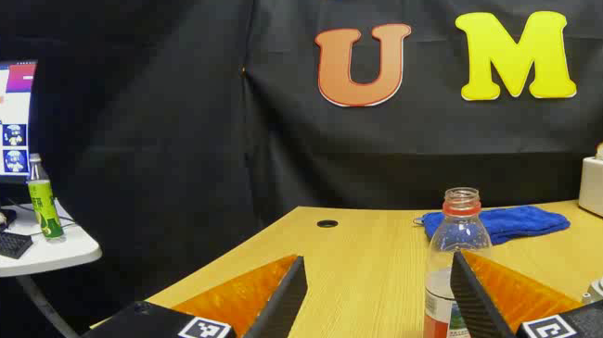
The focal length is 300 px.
Which is farther out, point column 387, row 0 or point column 570, row 305? Use a full sentence. Seen from the camera, of point column 387, row 0 and point column 570, row 305 the further one is point column 387, row 0.
Which is farther out, point column 583, row 95 or point column 374, row 10? Use a full sentence. Seen from the camera, of point column 583, row 95 and point column 374, row 10 the further one is point column 374, row 10.
Which is farther out, point column 298, row 293 or point column 567, row 117? Use a full sentence. Seen from the camera, of point column 298, row 293 and point column 567, row 117 the further one is point column 567, row 117.
What's the length of the vector from point column 538, row 231 to point column 387, row 0? Use a full sentence. The 3D distance between point column 538, row 231 and point column 387, row 0 comes to 83.7 centimetres.
Work out how far point column 538, row 231 is from the camera's viewpoint. Use a full sentence. The distance from the camera to point column 538, row 231 is 44.1 centimetres.
